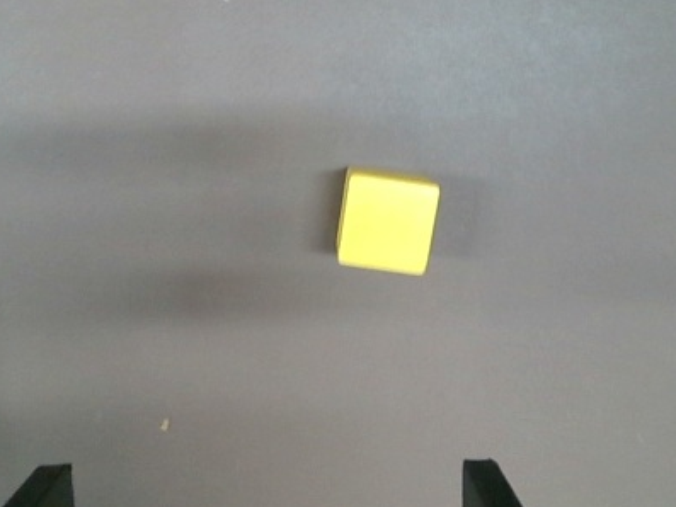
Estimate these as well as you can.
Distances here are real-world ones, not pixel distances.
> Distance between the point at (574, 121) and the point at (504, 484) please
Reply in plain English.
~30.7 cm
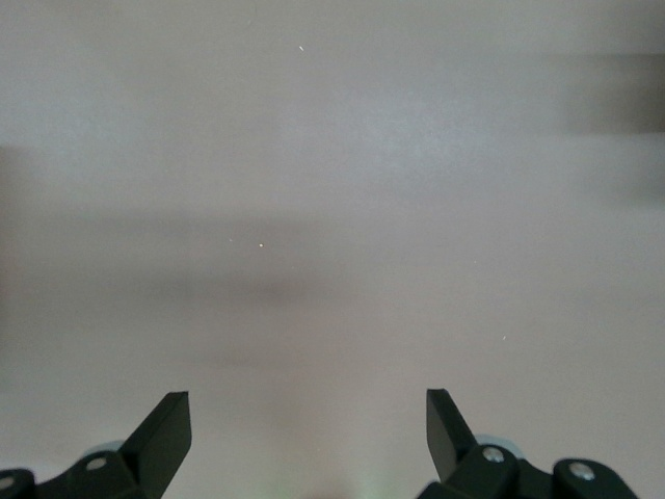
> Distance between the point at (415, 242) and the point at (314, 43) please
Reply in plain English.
~30.5 cm
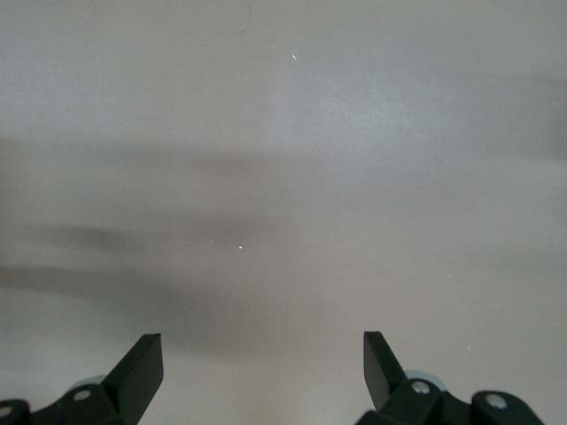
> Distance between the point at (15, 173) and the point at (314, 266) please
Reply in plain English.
~46.0 cm
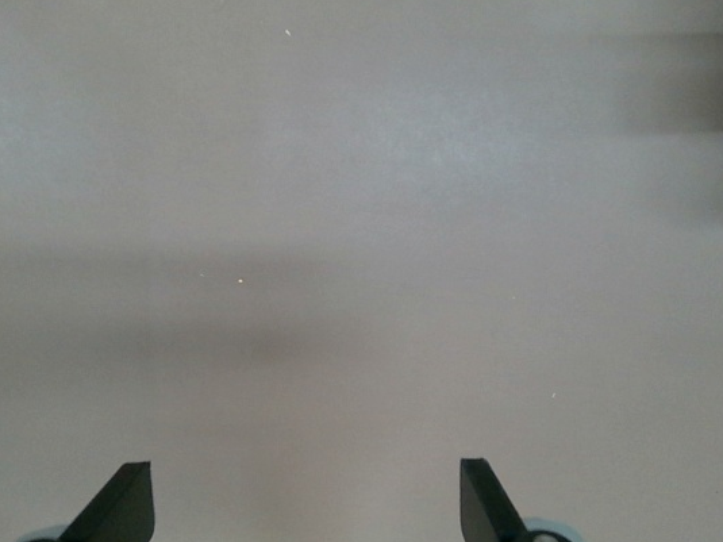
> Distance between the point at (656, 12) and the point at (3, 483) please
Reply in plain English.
~92.9 cm
